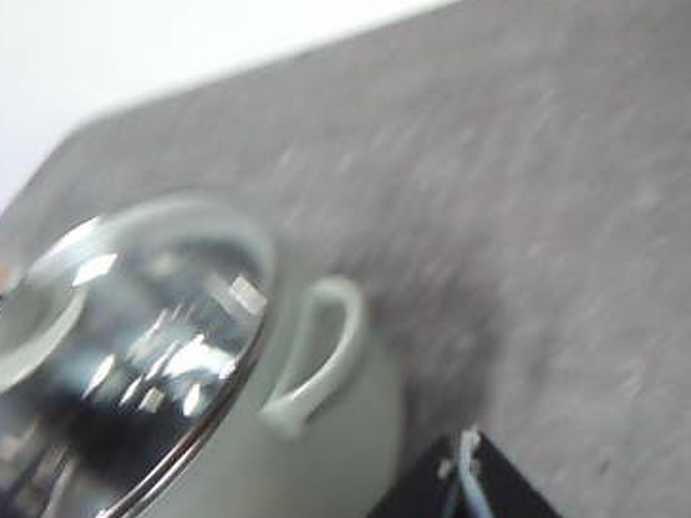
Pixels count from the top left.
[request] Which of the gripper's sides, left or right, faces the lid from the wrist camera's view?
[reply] left
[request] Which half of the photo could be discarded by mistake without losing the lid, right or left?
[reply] right
